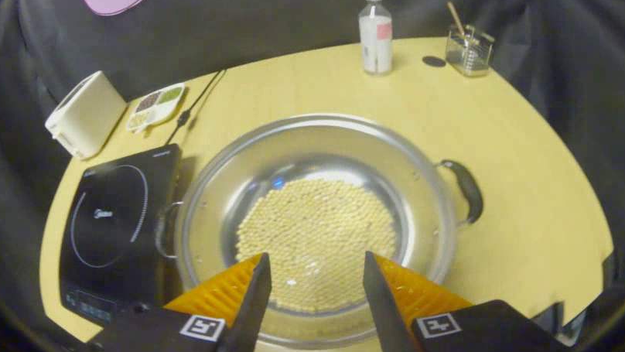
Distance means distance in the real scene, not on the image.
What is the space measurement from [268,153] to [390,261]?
0.222 meters

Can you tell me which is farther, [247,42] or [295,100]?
[247,42]

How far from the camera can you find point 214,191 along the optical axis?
288mm

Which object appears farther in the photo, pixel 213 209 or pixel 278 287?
pixel 213 209

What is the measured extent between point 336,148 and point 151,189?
0.273m

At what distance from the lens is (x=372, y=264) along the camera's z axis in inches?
5.42

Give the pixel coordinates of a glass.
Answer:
[469, 49]

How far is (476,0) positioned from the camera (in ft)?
1.307

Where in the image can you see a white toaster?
(84, 114)

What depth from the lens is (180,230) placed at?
24.3cm

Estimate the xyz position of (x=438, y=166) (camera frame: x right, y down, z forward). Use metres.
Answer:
(0.172, -0.012, 0.308)

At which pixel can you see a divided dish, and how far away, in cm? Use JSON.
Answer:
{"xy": [153, 102], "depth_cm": 52.0}

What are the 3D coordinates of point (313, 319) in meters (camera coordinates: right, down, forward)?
(0.001, 0.167, 0.214)

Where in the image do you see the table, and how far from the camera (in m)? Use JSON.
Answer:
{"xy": [516, 128], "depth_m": 0.318}

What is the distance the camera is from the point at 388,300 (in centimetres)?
9.5

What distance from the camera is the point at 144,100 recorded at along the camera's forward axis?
543 mm

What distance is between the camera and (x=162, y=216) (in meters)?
0.278

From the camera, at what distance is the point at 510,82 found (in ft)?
2.052

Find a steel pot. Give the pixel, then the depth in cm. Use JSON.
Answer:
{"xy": [315, 142], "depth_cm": 30.6}

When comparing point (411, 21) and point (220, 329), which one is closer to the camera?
point (220, 329)

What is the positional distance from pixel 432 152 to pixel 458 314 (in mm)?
301

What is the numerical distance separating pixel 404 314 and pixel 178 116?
57.2 centimetres

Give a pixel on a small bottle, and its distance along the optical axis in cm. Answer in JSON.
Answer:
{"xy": [375, 33], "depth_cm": 36.6}
